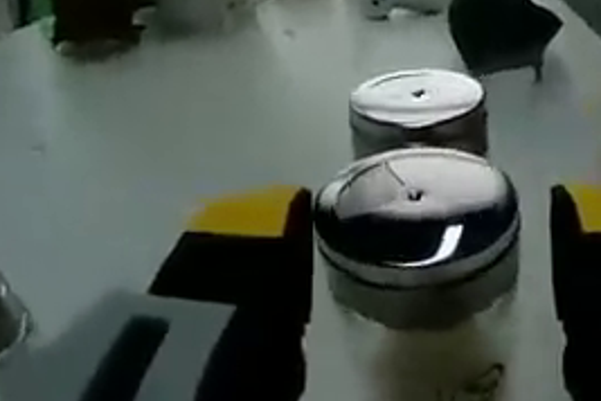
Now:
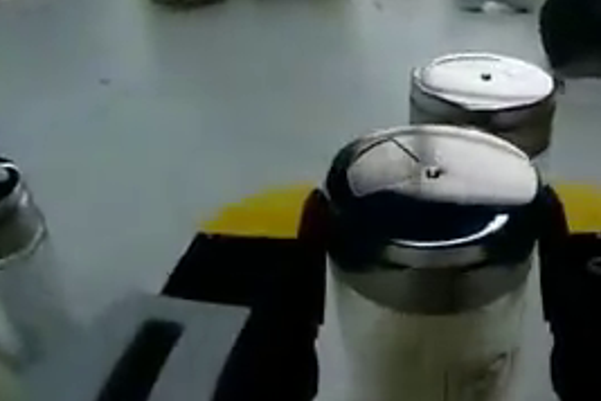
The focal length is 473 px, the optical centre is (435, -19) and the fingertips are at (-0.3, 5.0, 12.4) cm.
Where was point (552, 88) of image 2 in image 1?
[482, 94]
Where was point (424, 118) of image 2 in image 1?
[370, 142]
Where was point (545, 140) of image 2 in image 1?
[484, 144]
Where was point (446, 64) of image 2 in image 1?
[378, 86]
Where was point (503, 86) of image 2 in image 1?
[436, 100]
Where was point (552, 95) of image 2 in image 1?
[483, 101]
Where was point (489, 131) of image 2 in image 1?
[441, 145]
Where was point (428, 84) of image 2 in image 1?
[364, 107]
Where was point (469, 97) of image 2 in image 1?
[406, 116]
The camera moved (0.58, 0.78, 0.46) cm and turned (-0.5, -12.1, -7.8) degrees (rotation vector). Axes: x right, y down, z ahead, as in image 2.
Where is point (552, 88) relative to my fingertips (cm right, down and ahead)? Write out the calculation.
In image 1: (482, 94)
Lens distortion: too large to triangulate
Depth ≈ 16.5 cm
Right of the camera ≈ 4.2 cm
Down from the camera ≈ 3.9 cm
Offset = (right, down, depth) − fingertips = (4.2, 3.9, 16.5) − (-0.3, 5.0, 12.4) = (4.5, -1.1, 4.1) cm
Between the fingers? no
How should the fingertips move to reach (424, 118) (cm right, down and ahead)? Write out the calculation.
In image 1: (370, 142)
Lens distortion: too large to triangulate
Depth ≈ 16.4 cm
Right of the camera ≈ -0.4 cm
Down from the camera ≈ 4.9 cm
Offset = (right, down, depth) − fingertips = (-0.4, 4.9, 16.4) − (-0.3, 5.0, 12.4) = (-0.1, -0.1, 4.0) cm
Between the fingers? no
